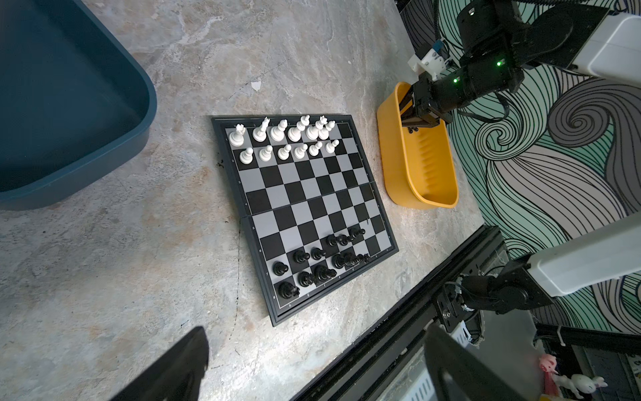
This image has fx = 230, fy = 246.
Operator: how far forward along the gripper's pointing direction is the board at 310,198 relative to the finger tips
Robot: 23.8 centimeters
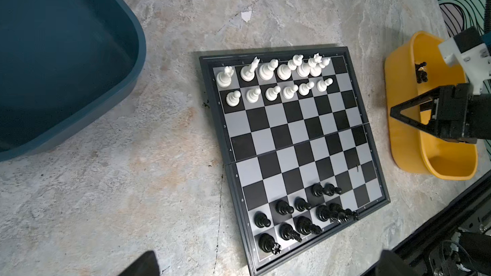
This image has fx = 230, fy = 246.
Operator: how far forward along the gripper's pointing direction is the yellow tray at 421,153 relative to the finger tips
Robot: 24.5 centimeters
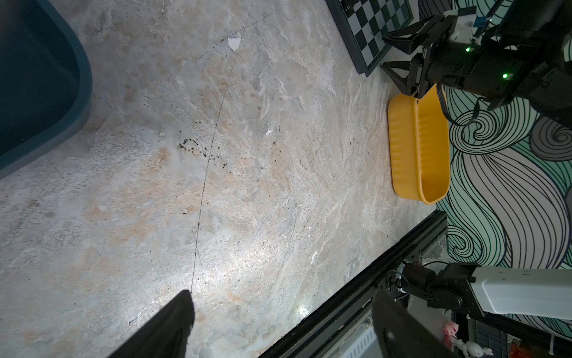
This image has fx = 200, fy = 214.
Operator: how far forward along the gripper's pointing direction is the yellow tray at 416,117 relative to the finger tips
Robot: 34.7 centimeters
